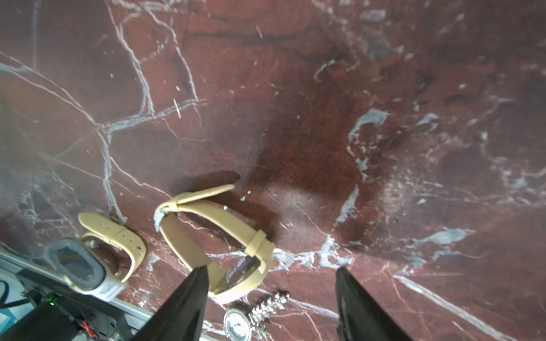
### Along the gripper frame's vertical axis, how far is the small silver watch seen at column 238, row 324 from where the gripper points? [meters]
Down: 0.088 meters.

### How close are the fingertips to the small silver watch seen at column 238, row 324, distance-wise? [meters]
0.094 meters.

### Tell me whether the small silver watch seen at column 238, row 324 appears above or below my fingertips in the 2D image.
Below.

